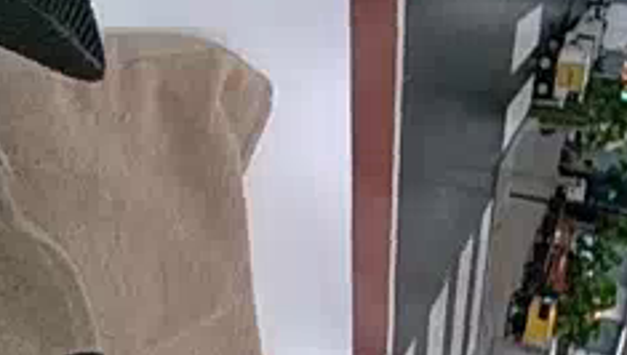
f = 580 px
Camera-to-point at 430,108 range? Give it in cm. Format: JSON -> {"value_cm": 382}
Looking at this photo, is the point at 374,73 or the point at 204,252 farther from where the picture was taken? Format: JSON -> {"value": "point at 374,73"}
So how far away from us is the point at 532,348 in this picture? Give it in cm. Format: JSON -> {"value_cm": 751}
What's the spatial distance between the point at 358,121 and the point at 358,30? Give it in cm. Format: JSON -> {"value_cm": 41}
